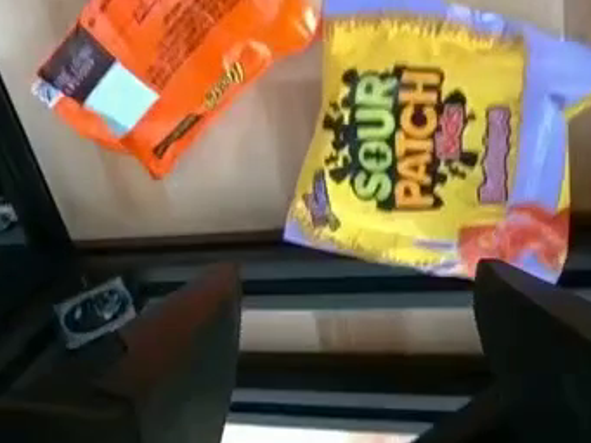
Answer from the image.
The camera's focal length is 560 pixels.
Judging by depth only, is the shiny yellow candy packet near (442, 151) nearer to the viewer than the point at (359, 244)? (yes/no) Yes.
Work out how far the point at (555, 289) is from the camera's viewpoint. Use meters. 0.09 m.
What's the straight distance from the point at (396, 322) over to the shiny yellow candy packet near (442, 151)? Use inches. 3 in.
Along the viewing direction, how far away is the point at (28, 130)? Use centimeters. 21 cm.
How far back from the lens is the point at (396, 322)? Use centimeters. 20 cm.
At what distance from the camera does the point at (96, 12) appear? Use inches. 6 in.
